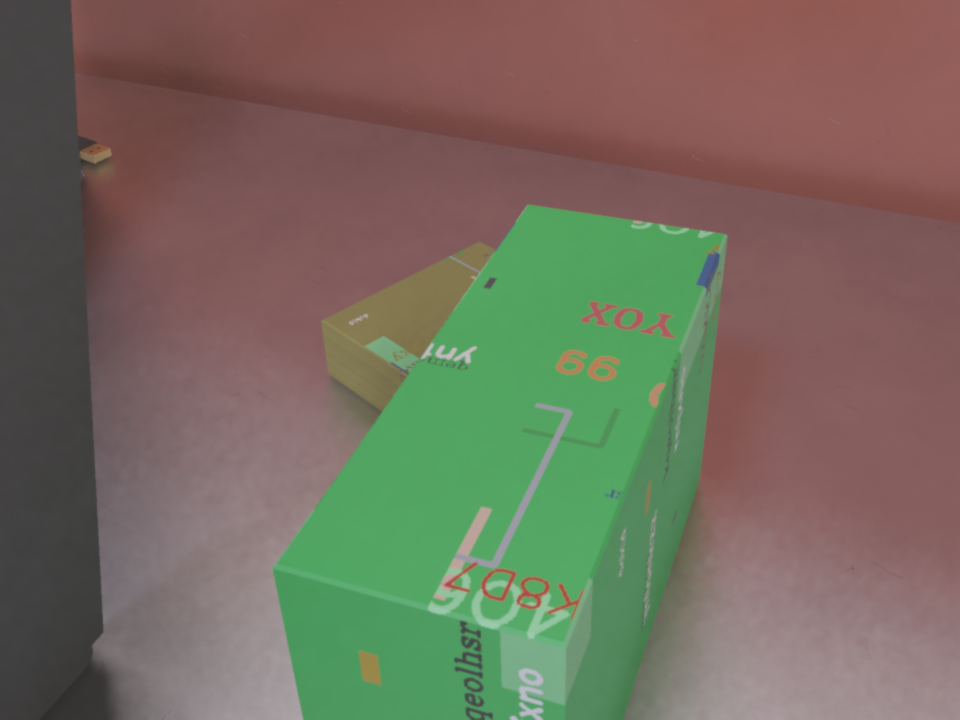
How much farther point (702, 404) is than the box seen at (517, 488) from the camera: 0.110 metres.
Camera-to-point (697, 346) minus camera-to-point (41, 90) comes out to 0.111 metres.
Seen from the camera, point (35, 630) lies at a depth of 0.295 metres.
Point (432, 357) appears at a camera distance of 0.288 metres.
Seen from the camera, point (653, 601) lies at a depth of 0.330 metres.
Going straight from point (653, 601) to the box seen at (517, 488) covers 0.103 metres.
